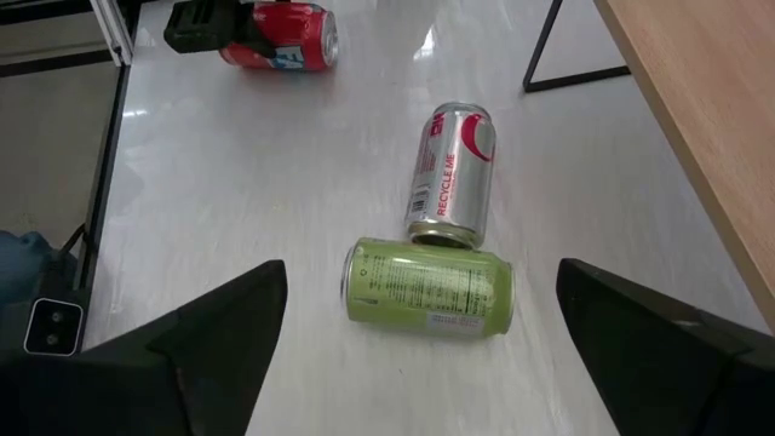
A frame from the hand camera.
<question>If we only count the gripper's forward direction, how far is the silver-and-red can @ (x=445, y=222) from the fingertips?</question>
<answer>The silver-and-red can @ (x=445, y=222): 6.9 inches.</answer>
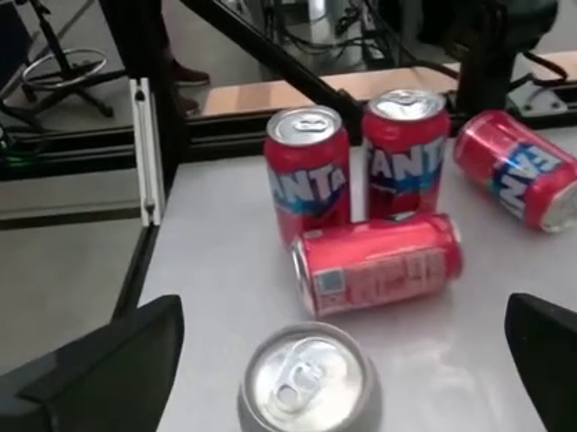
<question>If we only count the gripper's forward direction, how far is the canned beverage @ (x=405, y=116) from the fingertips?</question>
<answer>The canned beverage @ (x=405, y=116): 9.4 inches.</answer>
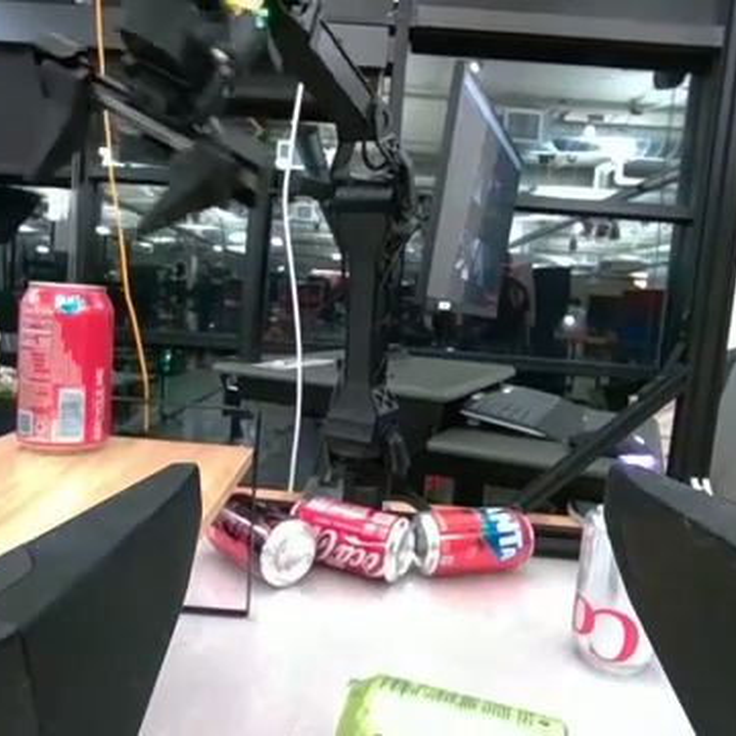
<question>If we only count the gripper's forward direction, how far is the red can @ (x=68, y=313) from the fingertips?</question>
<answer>The red can @ (x=68, y=313): 14.5 inches.</answer>
